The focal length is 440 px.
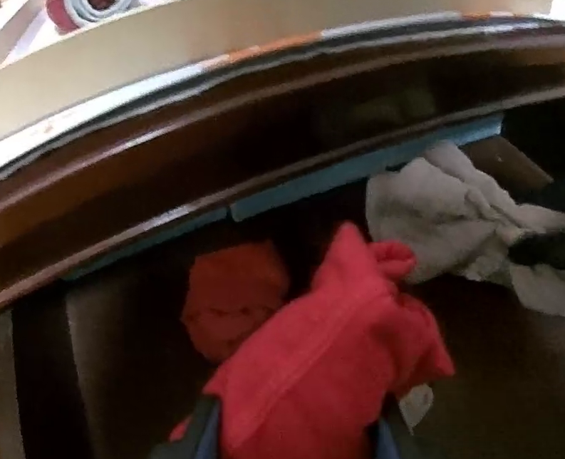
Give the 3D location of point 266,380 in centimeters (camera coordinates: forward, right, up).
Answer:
(10.4, -0.4, -3.8)

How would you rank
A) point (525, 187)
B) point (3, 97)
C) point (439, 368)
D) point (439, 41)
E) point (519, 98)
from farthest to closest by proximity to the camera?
1. point (525, 187)
2. point (519, 98)
3. point (439, 41)
4. point (3, 97)
5. point (439, 368)

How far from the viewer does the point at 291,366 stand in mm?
103

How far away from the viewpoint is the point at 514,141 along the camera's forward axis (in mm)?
352

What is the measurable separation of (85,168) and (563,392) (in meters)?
0.264

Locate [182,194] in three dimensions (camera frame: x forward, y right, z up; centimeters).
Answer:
(17.5, -4.1, 1.5)

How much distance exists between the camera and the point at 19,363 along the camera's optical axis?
166 millimetres

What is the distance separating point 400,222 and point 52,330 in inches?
8.50

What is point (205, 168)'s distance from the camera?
0.169m

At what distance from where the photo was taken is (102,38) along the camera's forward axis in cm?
14.3

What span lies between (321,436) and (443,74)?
162 mm

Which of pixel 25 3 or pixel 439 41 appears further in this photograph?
pixel 25 3

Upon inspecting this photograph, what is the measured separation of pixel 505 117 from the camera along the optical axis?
0.351 m

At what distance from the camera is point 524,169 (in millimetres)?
330

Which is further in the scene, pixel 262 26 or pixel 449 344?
pixel 449 344

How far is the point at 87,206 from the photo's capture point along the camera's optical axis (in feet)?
0.496

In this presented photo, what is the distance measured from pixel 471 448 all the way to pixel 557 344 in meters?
0.091

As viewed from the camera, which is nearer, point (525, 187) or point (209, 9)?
point (209, 9)

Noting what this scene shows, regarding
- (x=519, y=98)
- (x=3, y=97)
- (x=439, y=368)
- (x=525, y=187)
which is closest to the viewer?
(x=439, y=368)

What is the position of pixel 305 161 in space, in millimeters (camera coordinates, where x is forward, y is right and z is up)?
(196, 10, 31)

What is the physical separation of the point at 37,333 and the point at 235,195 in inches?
5.18

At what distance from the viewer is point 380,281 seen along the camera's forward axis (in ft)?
0.364

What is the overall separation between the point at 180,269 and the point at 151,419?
106 mm
